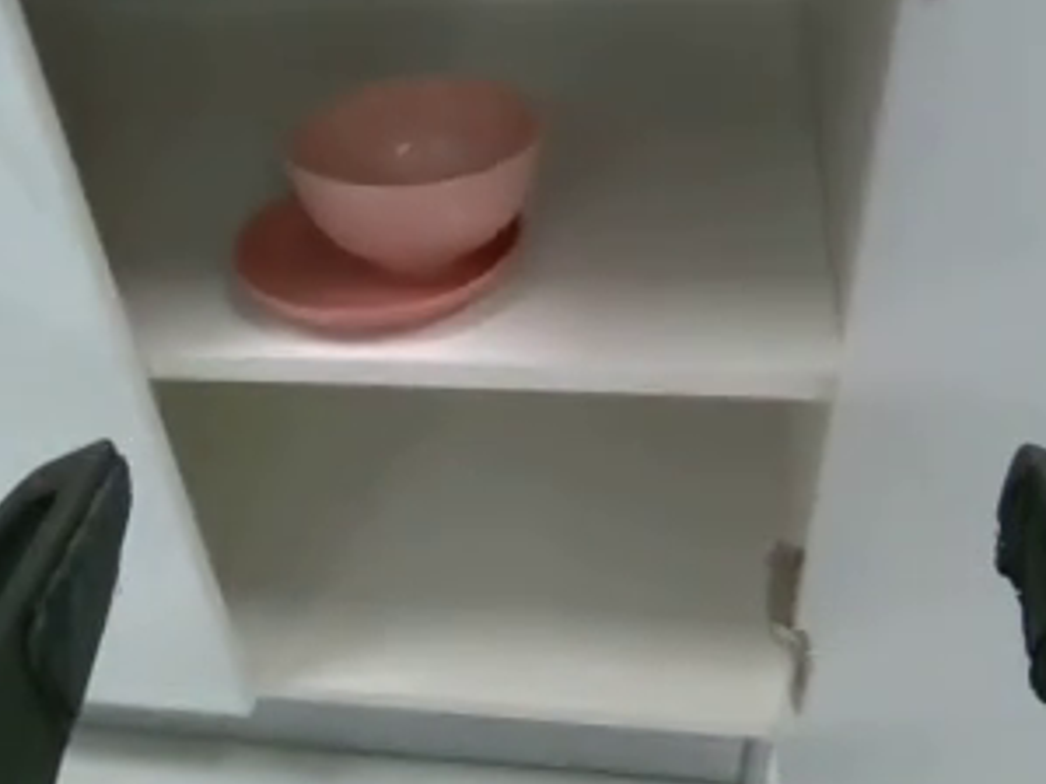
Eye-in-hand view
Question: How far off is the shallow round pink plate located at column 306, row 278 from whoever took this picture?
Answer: Roughly 623 mm from the viewpoint.

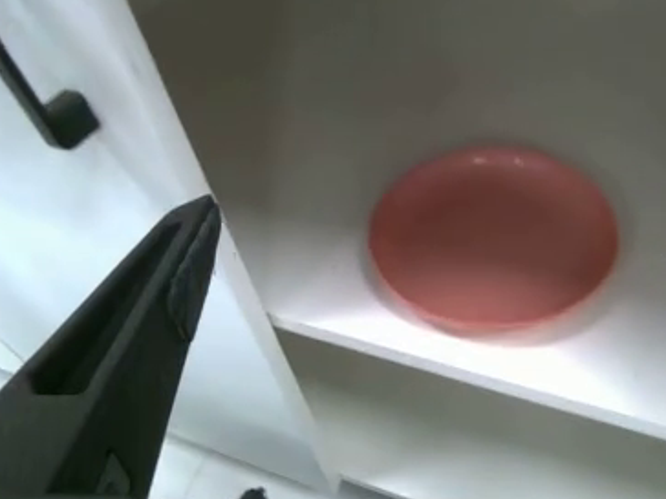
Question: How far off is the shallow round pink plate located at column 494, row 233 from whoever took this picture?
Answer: Roughly 399 mm from the viewpoint.

